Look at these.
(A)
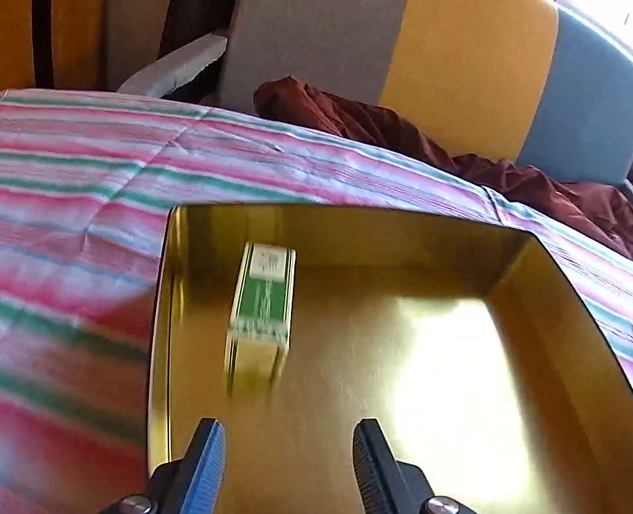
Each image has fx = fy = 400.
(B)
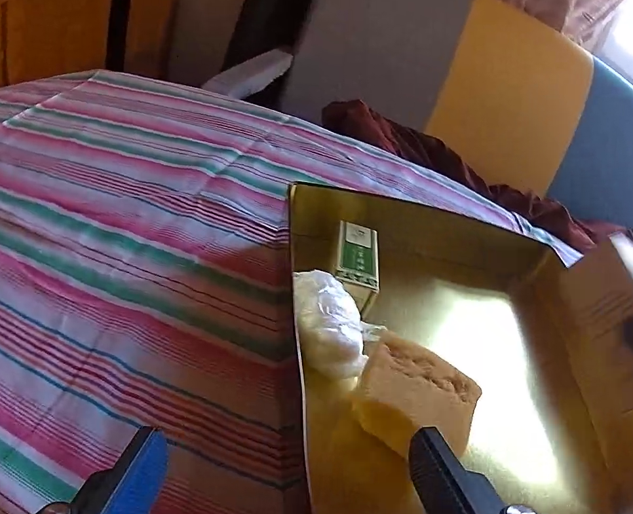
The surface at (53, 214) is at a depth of 28.4 cm.
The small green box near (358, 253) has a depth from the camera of 28.8 cm.
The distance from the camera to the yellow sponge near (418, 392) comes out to 17.2 cm.
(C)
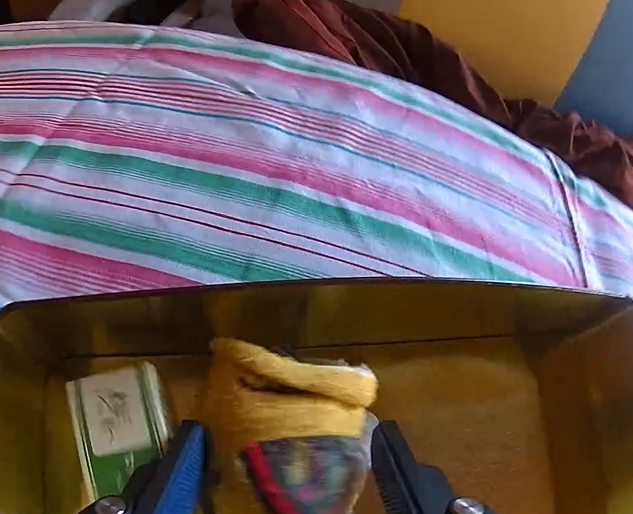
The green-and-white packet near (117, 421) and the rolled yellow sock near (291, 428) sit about 5.2 cm from each other.
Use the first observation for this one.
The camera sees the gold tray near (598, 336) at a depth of 21.7 cm.
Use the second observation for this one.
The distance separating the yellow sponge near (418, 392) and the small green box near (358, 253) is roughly 13.3 cm.
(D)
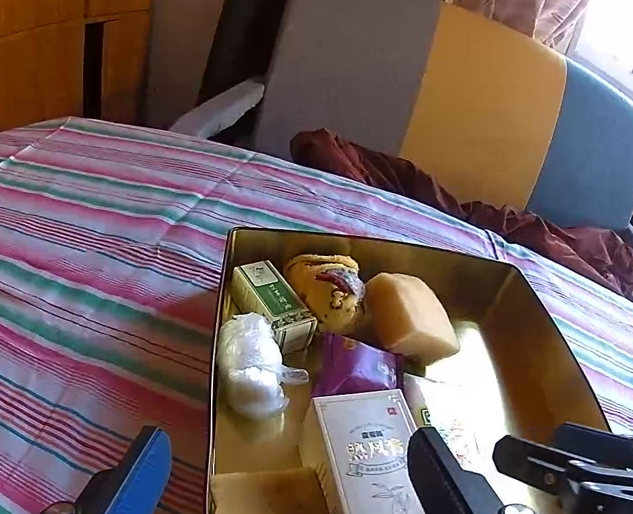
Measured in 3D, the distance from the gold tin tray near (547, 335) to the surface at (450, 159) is 75.9 cm.
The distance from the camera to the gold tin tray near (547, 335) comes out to 30.4 cm.
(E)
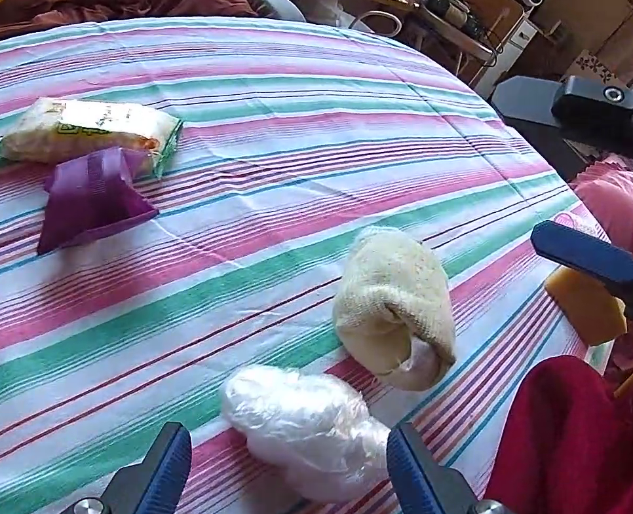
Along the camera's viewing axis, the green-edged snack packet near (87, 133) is 18.2 cm out.
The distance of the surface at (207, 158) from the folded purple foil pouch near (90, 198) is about 9.8 cm.
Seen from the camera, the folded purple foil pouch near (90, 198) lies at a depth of 14.7 cm.
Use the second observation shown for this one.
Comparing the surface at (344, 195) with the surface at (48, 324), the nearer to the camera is the surface at (48, 324).
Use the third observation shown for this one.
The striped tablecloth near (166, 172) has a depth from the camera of 19.7 cm.
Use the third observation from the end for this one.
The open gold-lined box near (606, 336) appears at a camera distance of 16.9 cm.
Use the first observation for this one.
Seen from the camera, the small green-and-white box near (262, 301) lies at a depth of 20.7 cm.
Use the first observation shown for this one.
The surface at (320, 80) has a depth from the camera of 87.7 cm.
